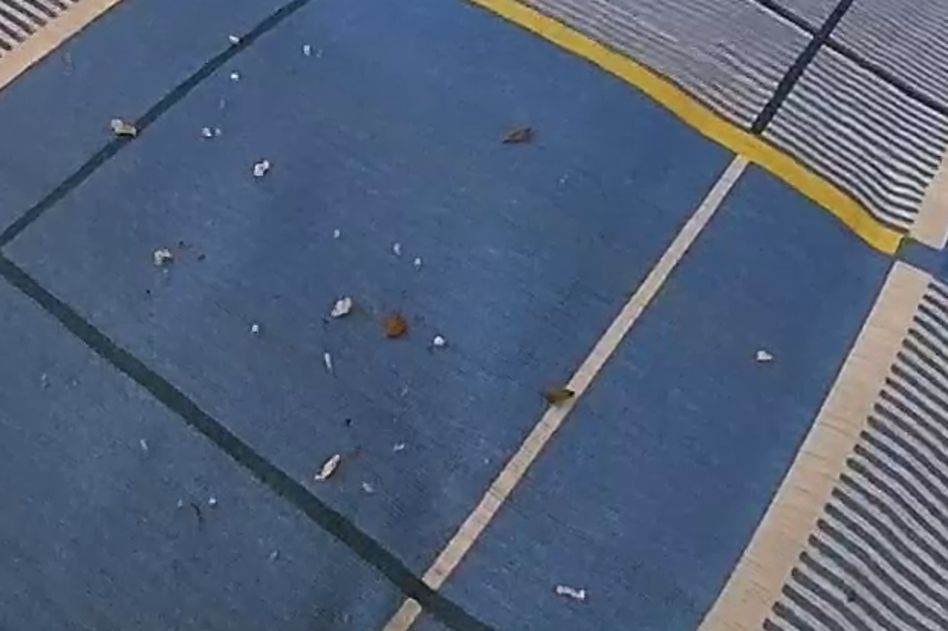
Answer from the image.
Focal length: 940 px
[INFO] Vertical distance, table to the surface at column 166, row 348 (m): 0.000
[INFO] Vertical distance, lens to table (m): 0.128
